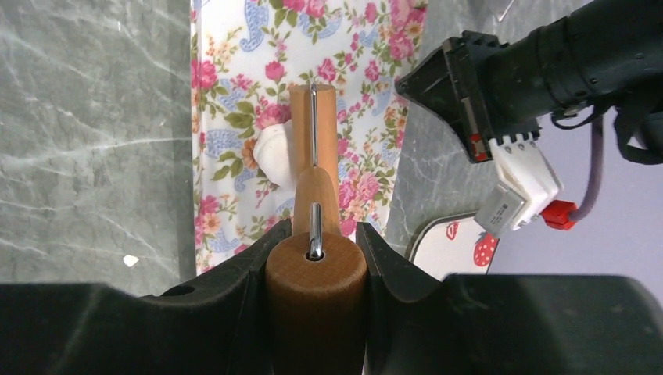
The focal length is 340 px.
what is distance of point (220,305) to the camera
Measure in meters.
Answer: ~0.063 meters.
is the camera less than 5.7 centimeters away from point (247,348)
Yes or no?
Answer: No.
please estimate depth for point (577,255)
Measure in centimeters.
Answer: ~57.1 centimeters.
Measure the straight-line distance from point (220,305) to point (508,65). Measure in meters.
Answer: ~0.248 meters.
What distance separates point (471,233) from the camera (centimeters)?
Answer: ~57.3 centimeters.
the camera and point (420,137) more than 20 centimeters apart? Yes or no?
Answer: Yes.
